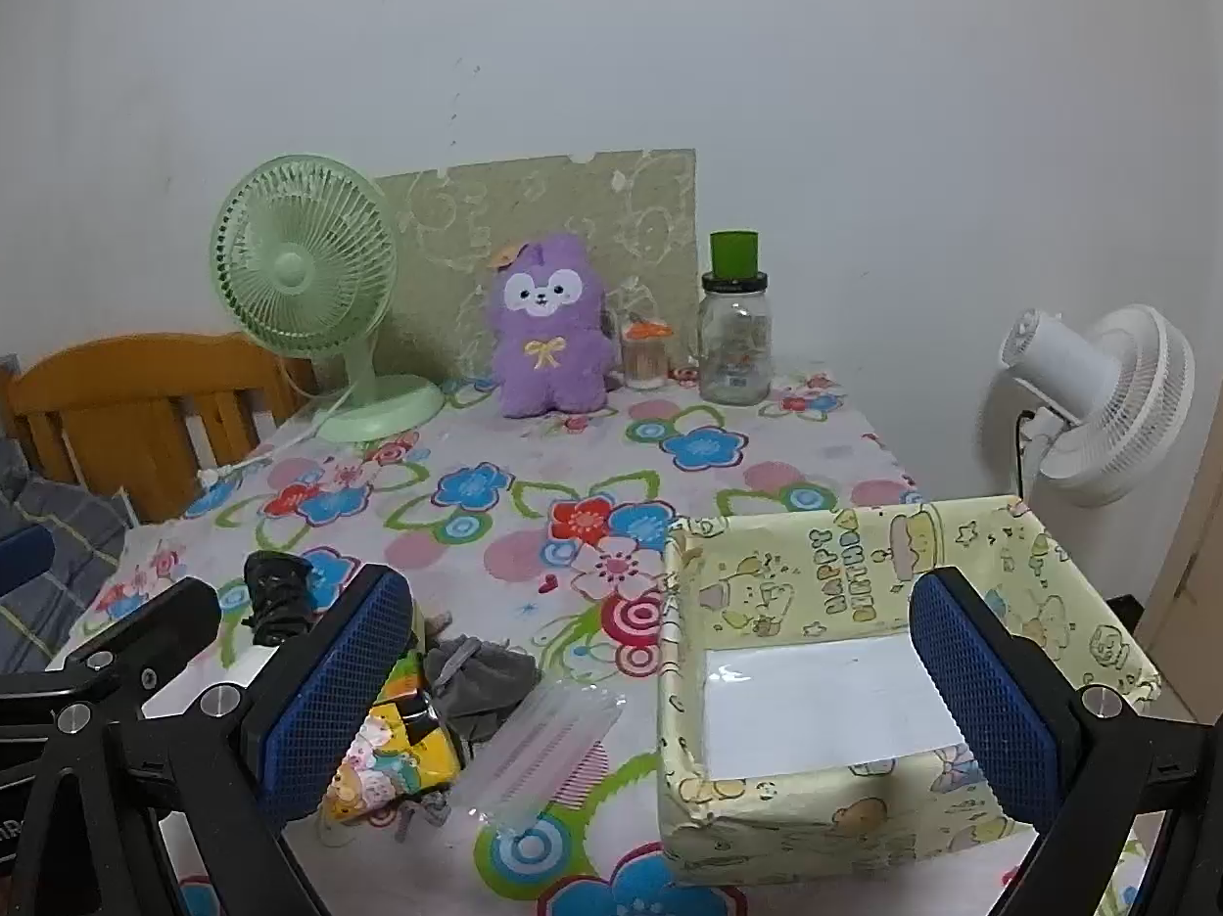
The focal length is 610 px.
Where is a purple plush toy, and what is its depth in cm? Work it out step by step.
Position in the image: (552, 358)
Endpoints: (492, 328), (600, 320)
Size in pixels = sqrt((600 - 492)**2 + (328 - 320)**2) = 108 px
Physical size ~ 12.6 cm
Depth = focal length * physical size / size in pixels = 610 * 12.6 / 108 = 71.2 cm
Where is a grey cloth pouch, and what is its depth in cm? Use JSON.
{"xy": [476, 680], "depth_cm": 28.2}
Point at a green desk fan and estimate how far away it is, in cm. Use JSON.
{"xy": [302, 234], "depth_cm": 50.7}
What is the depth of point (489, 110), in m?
0.679
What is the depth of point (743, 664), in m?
0.310
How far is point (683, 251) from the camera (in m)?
0.758
